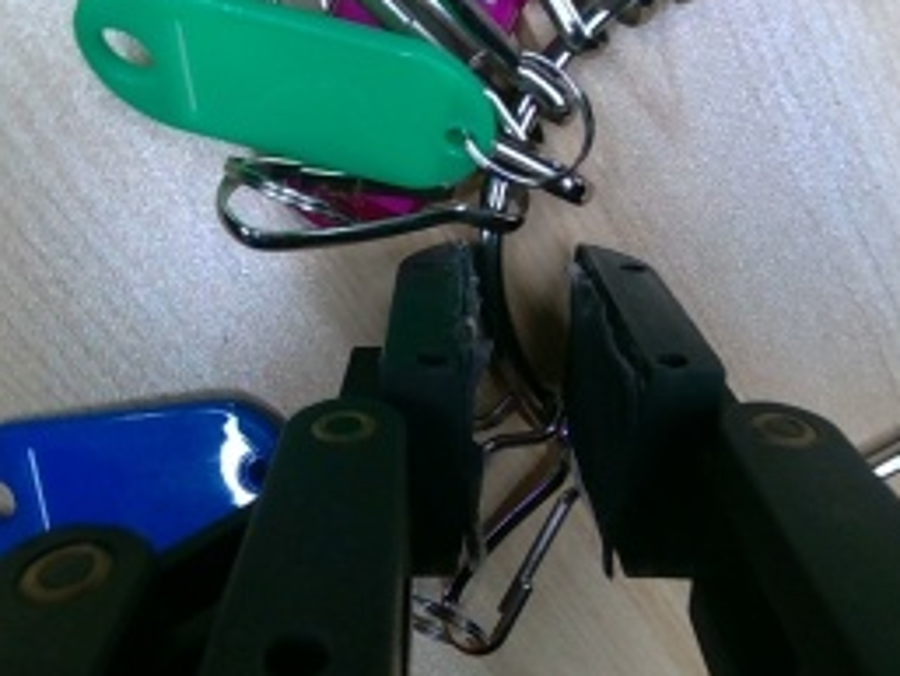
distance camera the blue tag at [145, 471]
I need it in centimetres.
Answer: 10.7 cm
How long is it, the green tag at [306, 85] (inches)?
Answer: 1.9 in
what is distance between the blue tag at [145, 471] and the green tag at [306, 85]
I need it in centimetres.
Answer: 6.0 cm
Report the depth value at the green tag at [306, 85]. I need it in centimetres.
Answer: 8.2 cm
